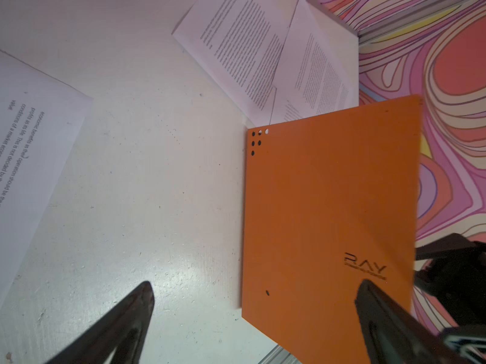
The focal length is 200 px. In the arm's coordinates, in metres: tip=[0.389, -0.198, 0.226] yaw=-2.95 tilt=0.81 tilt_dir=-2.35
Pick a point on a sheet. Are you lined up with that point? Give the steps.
Sheet: pixel (24, 112)
Going straight down, the gripper lands at: (139, 216)
Error right in the picture ≈ -0.093 m
Error up in the picture ≈ 0.105 m
Picture right, in the arm's axes = (cos(yaw), sin(yaw)) = (cos(-2.95), sin(-2.95)) = (-0.982, -0.190)
Picture up, in the arm's axes = (-sin(yaw), cos(yaw)) = (0.190, -0.982)
Move = error right × picture right + error up × picture up = -0.093 × (-0.982, -0.190) + 0.105 × (0.190, -0.982) = (0.111, -0.085) m
Goal = tip + move = (0.389, -0.198) + (0.111, -0.085) = (0.500, -0.283) m
Distance to move = √(0.111² + (-0.085)²) = 0.140 m
Lined up (within 0.02 m)? 0.140 ≥ 0.02, so no
